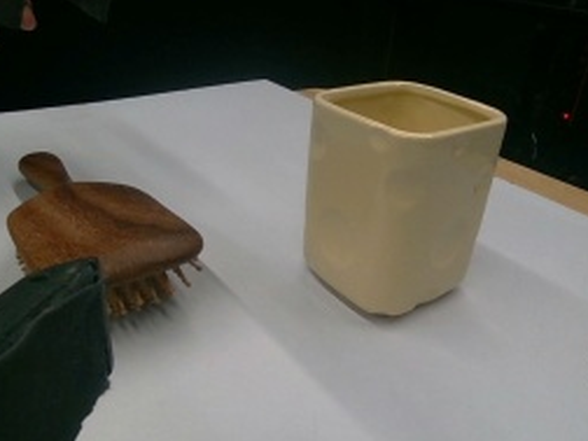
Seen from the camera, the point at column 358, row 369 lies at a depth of 24.6 centimeters.
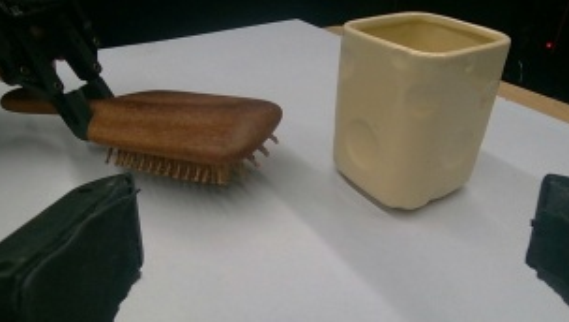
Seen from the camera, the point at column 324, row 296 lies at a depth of 21.2 centimeters.
